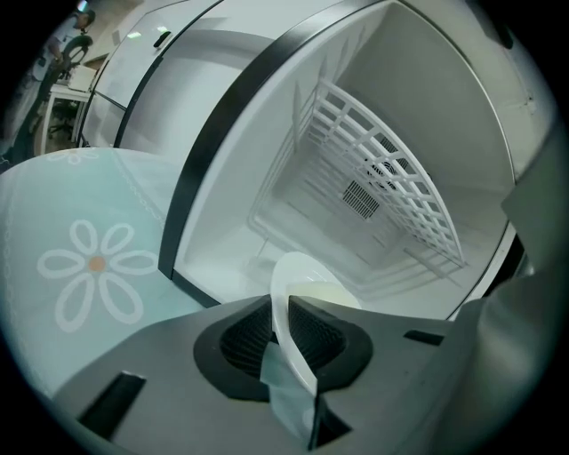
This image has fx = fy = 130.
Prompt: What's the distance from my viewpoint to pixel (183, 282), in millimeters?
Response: 109 millimeters

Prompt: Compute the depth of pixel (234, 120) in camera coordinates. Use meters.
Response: 0.07 meters

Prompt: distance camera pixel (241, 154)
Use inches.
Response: 3 inches

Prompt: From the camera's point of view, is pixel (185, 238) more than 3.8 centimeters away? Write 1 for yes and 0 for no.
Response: 1

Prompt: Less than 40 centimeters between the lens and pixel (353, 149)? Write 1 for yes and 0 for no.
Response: 1

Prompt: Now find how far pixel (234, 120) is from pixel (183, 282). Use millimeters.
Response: 145 millimeters

